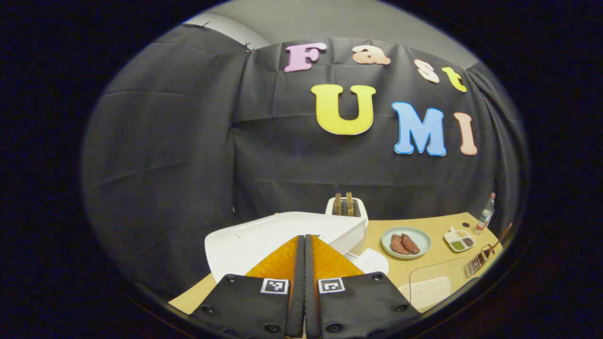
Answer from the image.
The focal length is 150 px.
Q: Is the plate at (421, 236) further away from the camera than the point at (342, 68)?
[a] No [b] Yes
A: a
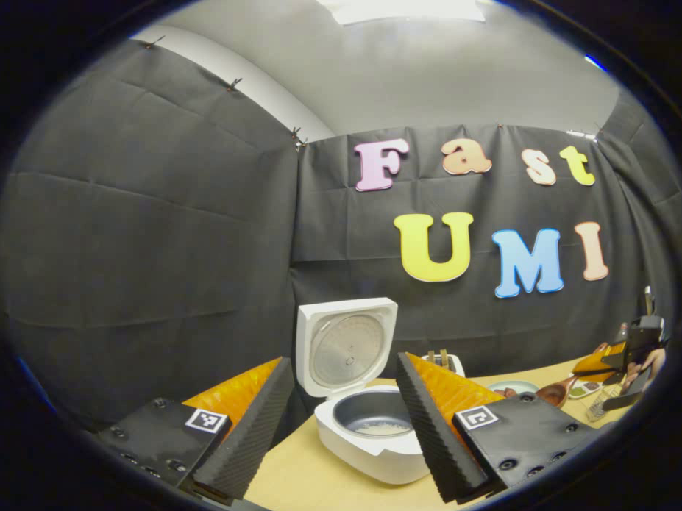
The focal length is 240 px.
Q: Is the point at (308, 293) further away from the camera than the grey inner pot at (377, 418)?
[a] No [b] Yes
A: b
